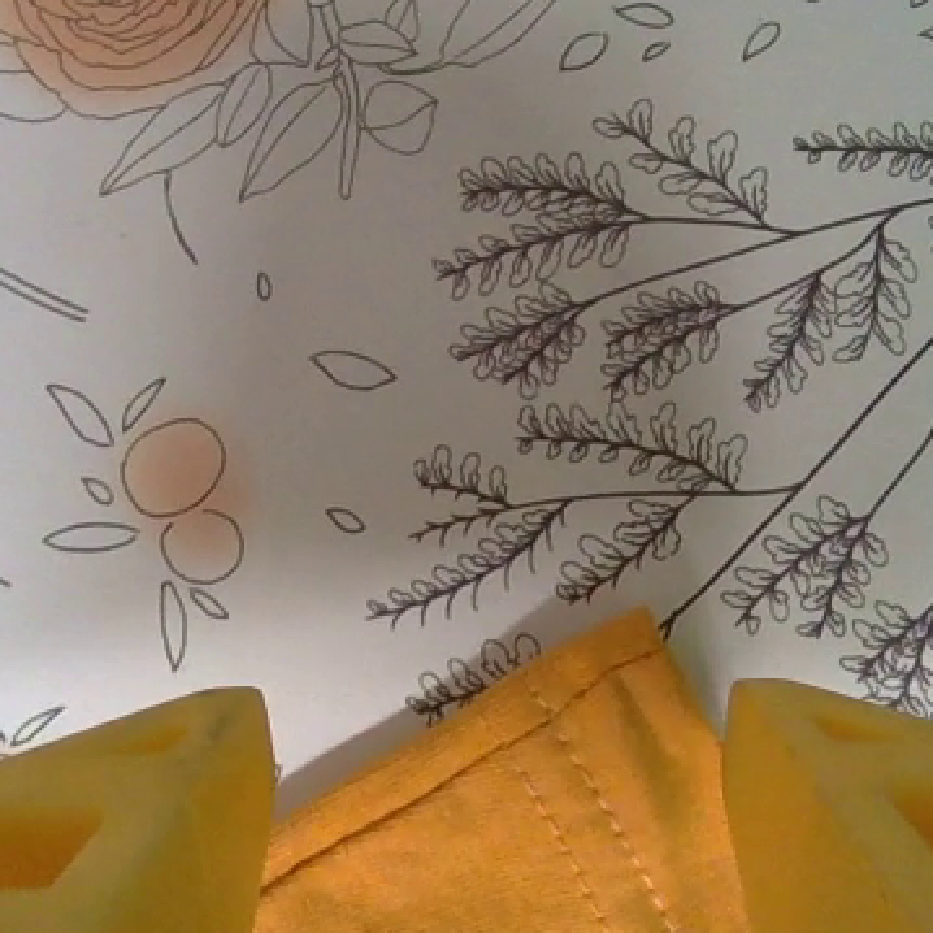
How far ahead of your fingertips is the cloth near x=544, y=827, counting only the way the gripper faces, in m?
0.011 m.
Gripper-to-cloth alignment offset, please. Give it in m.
Right: 0.006 m / down: 0.026 m.
